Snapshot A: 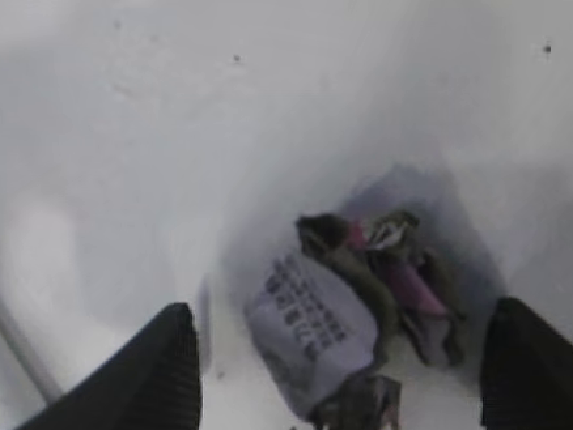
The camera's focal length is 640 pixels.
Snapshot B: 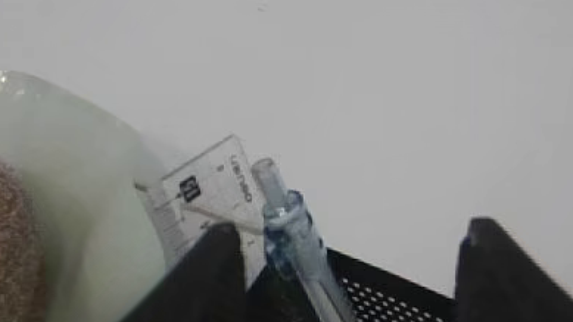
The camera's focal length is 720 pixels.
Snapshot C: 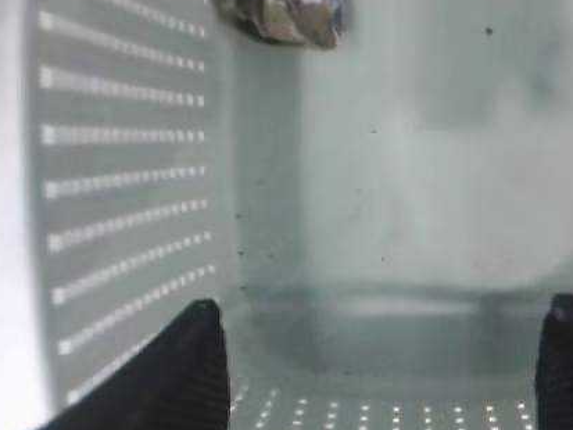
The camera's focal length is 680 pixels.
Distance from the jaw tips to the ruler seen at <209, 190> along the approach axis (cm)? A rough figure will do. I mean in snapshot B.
4 centimetres along the approach axis.
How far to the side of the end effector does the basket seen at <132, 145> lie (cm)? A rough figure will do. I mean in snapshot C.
Best guess: 6 centimetres left.
